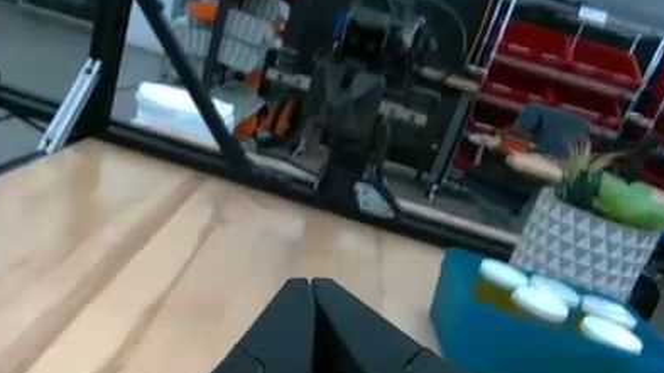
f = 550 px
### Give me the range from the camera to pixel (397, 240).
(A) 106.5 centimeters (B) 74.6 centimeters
(B) 74.6 centimeters

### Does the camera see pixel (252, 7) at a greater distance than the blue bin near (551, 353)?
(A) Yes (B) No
(A) Yes

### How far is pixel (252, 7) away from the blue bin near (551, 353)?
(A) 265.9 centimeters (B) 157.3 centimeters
(A) 265.9 centimeters

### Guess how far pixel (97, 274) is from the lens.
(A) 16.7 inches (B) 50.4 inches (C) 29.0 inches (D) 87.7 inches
(A) 16.7 inches

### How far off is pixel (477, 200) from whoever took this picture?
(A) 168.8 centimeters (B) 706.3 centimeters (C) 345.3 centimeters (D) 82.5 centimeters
(C) 345.3 centimeters

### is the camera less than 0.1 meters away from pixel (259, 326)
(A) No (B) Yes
(B) Yes

